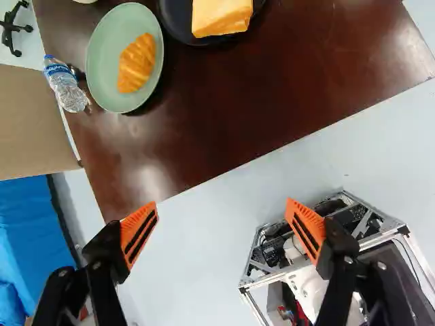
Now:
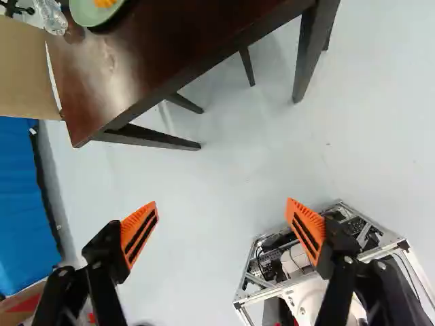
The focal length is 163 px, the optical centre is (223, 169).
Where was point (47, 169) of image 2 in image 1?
[61, 191]
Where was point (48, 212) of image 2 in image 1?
[65, 233]
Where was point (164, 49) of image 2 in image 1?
[200, 148]
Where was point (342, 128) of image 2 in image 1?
[360, 159]
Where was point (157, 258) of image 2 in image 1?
[175, 278]
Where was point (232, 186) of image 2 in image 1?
[248, 213]
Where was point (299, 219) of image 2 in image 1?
on the gripper
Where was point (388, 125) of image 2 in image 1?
[407, 158]
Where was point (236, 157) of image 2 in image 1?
[251, 185]
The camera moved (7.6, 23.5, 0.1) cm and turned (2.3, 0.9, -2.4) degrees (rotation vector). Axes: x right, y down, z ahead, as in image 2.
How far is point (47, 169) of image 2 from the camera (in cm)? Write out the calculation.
Same point in image 1: (61, 191)
Lens distortion: small
With the camera's turn undone = (61, 191) rotated by (-2.3, -0.9, 2.4) degrees = (54, 191)
Disparity in y = 191 - 169 = 22 px
Pixels from centre = 191 - 169 = 22 px
Depth = (focal length * move down - pixels from centre * move ahead) / disparity = (163 * 23.5 - 22 * 0.1) / 22 = (3830.5 - 2.2) / 22 = 3828.3 / 22 = 174.0 cm
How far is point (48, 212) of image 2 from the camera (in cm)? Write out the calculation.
Same point in image 1: (65, 233)
Lens distortion: too large to triangulate
Estimated depth ~ 169.9 cm
